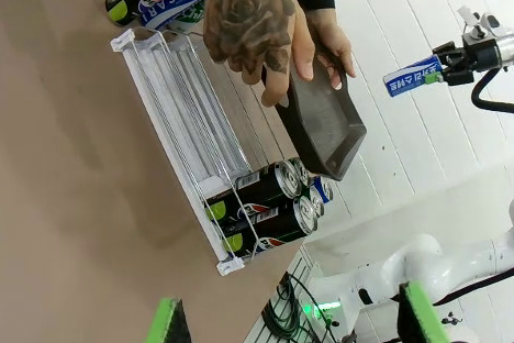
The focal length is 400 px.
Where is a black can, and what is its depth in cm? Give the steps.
Position in the image: (269, 187)
Endpoints: (207, 214), (297, 176)
Size in the image = sqrt((297 - 207)^2 + (214 - 176)^2) = 98 px
Real size: about 13.9 cm
Depth = focal length * real size / size in the image = 400 * 13.9 / 98 = 56.7 cm
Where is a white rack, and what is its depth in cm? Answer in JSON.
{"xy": [185, 109], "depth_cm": 61.4}
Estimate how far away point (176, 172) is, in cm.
54.7
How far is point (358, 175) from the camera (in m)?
2.188
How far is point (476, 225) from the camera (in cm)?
212.6
